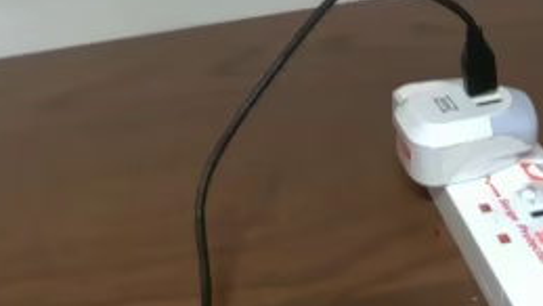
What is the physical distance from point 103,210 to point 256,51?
21.1 cm

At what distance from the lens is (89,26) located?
0.607 meters

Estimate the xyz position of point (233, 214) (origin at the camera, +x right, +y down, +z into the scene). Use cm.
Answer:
(-2.1, 3.5, 39.1)

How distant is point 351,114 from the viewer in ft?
1.516

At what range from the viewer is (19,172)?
456 millimetres

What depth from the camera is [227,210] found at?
1.298 feet

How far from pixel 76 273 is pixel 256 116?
0.553 ft

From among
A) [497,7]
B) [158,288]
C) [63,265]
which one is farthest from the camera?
[497,7]

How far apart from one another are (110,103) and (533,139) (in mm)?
312

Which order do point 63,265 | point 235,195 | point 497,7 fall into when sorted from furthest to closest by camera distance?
point 497,7 → point 235,195 → point 63,265

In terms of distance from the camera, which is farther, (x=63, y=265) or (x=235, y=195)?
(x=235, y=195)

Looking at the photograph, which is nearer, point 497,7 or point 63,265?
point 63,265

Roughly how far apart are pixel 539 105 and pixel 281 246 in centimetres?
20.4

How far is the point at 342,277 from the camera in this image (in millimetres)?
339

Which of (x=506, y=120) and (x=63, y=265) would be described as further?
(x=63, y=265)

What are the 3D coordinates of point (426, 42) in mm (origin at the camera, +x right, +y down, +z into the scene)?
(124, -88, 537)

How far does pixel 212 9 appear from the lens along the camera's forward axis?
612 mm

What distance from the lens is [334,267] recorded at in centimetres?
34.7

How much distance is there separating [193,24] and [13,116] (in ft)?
0.599

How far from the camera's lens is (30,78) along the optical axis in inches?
22.57

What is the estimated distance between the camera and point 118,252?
37.7 centimetres

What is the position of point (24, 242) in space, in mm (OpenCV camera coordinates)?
(-142, 51, 396)

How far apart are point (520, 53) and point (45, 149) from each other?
13.85 inches
